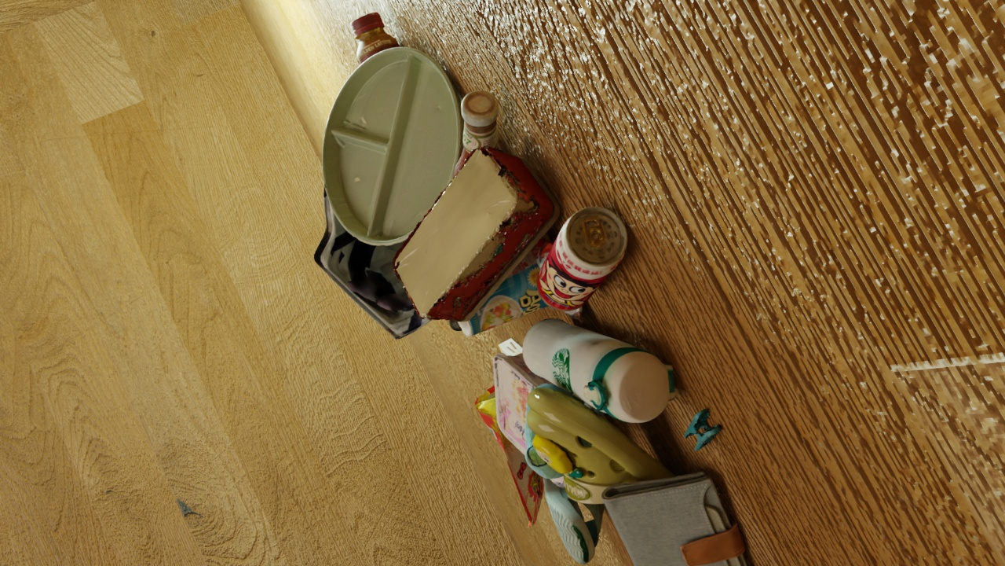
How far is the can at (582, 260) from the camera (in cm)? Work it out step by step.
Edges: (612, 211), (550, 306)
Actual size across the view ≈ 9.6 cm
Apparent size = sqrt((612 - 550)^2 + (306 - 211)^2) = 113 px
Focal length ≈ 720 px
Distance = focal length * actual size / apparent size = 720 * 9.6 / 113 = 61.2 cm
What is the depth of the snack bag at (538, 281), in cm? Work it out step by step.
Edges: (538, 248), (575, 321)
Actual size across the view ≈ 8.3 cm
Apparent size = sqrt((575 - 538)^2 + (321 - 248)^2) = 82 px
Distance = focal length * actual size / apparent size = 720 * 8.3 / 82 = 72.9 cm
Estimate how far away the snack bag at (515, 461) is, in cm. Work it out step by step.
Edges: (484, 392), (538, 512)
Actual size across the view ≈ 19.9 cm
Apparent size = sqrt((538 - 484)^2 + (512 - 392)^2) = 132 px
Distance = focal length * actual size / apparent size = 720 * 19.9 / 132 = 108.5 cm
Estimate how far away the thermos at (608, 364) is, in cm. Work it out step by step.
Edges: (523, 338), (671, 399)
Actual size across the view ≈ 15.1 cm
Apparent size = sqrt((671 - 523)^2 + (399 - 338)^2) = 160 px
Distance = focal length * actual size / apparent size = 720 * 15.1 / 160 = 68.0 cm
